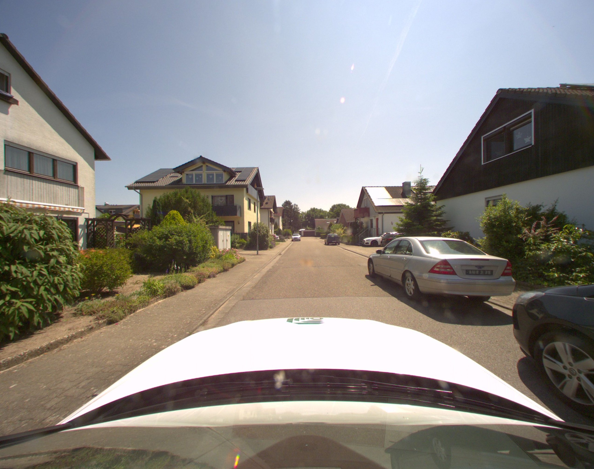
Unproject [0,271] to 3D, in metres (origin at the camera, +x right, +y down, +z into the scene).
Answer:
(-3.70, 0.46, 2.90)

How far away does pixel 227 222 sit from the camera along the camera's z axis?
24937 mm

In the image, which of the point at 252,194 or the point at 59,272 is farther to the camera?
the point at 252,194

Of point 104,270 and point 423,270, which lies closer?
point 423,270

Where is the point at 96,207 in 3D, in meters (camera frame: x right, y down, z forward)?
(-10.87, -1.43, 12.41)

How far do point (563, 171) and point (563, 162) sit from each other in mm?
298

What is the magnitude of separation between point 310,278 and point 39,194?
11876mm

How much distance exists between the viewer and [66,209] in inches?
413

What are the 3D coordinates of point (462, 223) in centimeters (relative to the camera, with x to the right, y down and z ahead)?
(894, -58, 1195)

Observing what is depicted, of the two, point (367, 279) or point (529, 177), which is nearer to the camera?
point (367, 279)

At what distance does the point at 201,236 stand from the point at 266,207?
3434 cm

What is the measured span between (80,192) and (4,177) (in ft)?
9.78

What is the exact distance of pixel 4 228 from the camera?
2.99 meters

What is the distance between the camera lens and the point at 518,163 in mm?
8570

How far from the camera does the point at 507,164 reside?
9.08 metres

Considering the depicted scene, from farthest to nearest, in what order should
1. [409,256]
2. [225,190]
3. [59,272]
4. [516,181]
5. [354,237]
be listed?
[354,237]
[225,190]
[516,181]
[409,256]
[59,272]

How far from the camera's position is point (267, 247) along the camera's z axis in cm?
2118

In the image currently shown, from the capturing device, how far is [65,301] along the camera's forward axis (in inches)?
140

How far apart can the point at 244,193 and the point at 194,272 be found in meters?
17.9

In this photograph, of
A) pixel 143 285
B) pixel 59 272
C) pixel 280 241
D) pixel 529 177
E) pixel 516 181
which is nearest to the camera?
pixel 59 272

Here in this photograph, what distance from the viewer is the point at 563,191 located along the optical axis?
23.6 ft

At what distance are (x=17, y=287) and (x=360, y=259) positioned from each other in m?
12.3

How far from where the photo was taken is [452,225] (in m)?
12.7
